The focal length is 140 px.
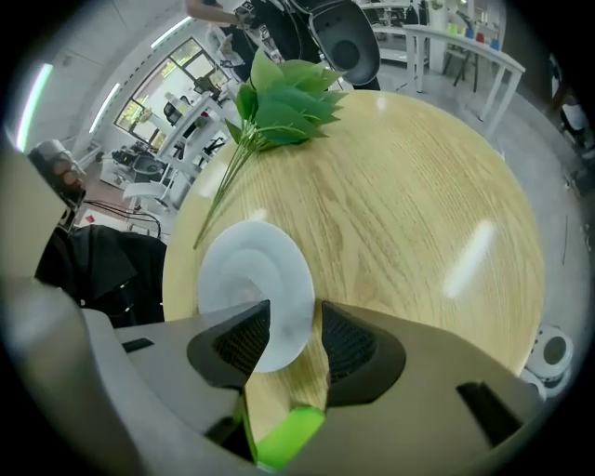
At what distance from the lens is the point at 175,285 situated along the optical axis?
20.0 centimetres

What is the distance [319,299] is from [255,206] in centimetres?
12.3

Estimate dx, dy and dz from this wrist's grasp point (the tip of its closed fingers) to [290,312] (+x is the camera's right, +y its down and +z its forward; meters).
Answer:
(0.000, 0.017, 0.009)

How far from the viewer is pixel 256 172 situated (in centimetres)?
18.0

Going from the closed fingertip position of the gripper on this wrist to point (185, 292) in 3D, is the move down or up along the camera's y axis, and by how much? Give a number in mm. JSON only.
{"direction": "down", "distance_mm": 40}

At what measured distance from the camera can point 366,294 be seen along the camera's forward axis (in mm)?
95

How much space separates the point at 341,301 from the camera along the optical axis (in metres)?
0.101

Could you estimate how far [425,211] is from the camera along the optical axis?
9.1 cm

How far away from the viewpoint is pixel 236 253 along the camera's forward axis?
0.480 feet

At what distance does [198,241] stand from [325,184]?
0.665 ft

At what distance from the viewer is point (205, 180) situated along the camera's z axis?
0.239 m

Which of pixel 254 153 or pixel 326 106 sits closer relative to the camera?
pixel 326 106

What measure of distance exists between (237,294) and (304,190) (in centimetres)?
12.3

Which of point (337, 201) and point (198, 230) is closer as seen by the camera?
point (337, 201)

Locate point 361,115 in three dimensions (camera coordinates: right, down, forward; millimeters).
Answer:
(81, -153, 139)

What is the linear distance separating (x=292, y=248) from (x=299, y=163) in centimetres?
10.1

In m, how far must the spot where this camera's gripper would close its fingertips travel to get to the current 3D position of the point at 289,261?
0.033

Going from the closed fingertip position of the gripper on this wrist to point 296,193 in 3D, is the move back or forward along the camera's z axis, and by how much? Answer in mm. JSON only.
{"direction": "forward", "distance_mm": 37}

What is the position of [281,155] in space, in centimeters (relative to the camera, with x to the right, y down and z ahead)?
(-2.2, -10.4, 17.0)

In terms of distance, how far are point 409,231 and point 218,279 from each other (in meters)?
0.196

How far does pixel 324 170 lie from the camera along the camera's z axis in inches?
5.41

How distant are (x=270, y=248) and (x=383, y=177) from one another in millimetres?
126

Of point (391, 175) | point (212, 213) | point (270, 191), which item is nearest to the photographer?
point (391, 175)

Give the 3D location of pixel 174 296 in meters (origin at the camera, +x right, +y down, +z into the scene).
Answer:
(-0.228, 0.113, 0.197)

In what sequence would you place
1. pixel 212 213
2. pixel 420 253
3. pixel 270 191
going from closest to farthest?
pixel 420 253 → pixel 270 191 → pixel 212 213

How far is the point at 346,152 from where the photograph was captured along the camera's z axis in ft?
0.437

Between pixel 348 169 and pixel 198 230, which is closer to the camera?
pixel 348 169
